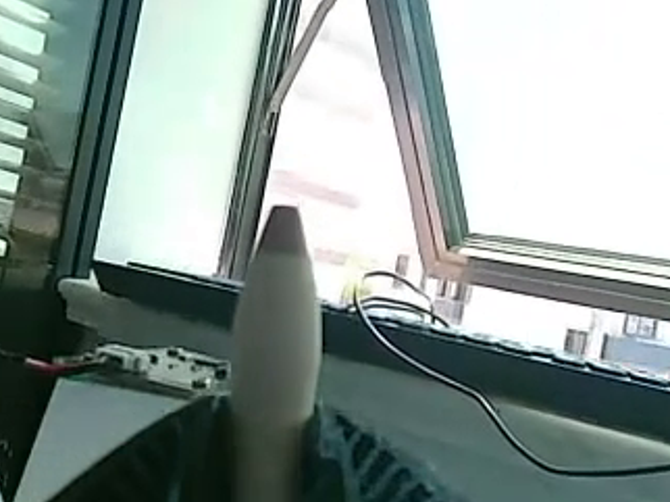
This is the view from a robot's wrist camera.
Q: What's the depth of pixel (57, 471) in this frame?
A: 18.0 cm
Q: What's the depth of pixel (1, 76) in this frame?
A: 71.2 cm
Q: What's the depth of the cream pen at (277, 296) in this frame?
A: 12.6 cm
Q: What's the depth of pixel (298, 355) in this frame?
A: 12.6 cm
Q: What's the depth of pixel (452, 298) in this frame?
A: 107.8 cm
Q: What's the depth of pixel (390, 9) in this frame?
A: 97.2 cm
